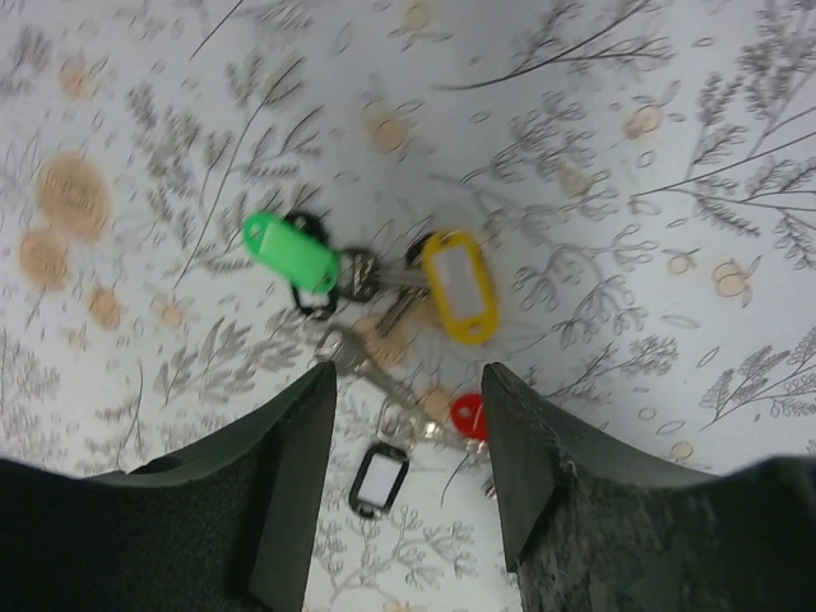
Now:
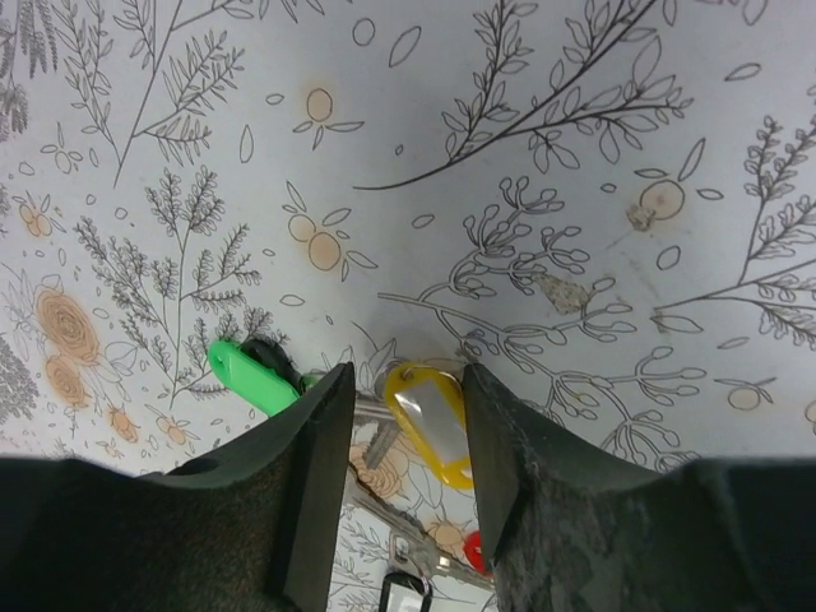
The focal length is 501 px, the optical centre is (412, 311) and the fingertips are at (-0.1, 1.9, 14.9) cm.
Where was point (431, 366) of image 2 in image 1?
[465, 233]
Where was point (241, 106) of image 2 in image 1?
[350, 6]
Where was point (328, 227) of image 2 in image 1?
[398, 115]
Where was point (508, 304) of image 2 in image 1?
[530, 188]
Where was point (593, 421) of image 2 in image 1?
[576, 285]
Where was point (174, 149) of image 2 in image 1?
[269, 33]
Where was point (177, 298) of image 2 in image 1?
[225, 171]
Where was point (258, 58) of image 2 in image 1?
out of view
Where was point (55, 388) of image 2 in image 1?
[25, 267]
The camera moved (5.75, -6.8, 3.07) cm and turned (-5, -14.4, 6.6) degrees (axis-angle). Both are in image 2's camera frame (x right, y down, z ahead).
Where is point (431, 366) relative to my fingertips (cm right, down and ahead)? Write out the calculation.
In image 1: (465, 233)
Lens distortion: small
With the camera's turn undone = (465, 233) rotated by (5, 14.4, -6.6) degrees = (588, 168)
Parallax in y = 168 - 366 = -198 px
Pixels from centre = 168 - 311 = -143 px
Depth = (focal length × move down - pixels from centre × move ahead) / parallax = (501 × (-6.8) - (-143) × 3.07) / (-198) = (-3406.8 - (-439.01)) / (-198) = -2967.79 / (-198) = 15.0 cm
Right of the camera = (x - centre x) × depth / focal length = (431 - 412) × 15.0 / 501 = 0.6 cm
Down from the camera = (y - centre y) × depth / focal length = (366 - 311) × 15.0 / 501 = 1.6 cm
Offset = (right, down, depth) - fingertips = (0.6, 1.6, 15.0) - (-0.1, 1.9, 14.9) = (0.7, -0.3, 0.1) cm
Would closing now pinch that exact spot? yes
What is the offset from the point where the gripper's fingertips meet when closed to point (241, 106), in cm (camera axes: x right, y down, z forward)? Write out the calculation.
In image 1: (350, 6)
Lens distortion: small
With the camera's turn undone = (350, 6) rotated by (5, 14.4, -6.6) degrees = (437, -52)
Parallax in x = 437 - 241 = 196 px
Pixels from centre = 437 - 412 = 25 px
Depth = (focal length × move right - pixels from centre × move ahead) / parallax = (501 × 5.75 - 25 × 3.07) / 196 = (2880.75 - 76.75) / 196 = 2804 / 196 = 14.3 cm
Right of the camera = (x - centre x) × depth / focal length = (241 - 412) × 14.3 / 501 = -4.9 cm
Down from the camera = (y - centre y) × depth / focal length = (106 - 311) × 14.3 / 501 = -5.9 cm
Offset = (right, down, depth) - fingertips = (-4.9, -5.9, 14.3) - (-0.1, 1.9, 14.9) = (-4.8, -7.8, -0.6) cm
Would closing now pinch that exact spot? no
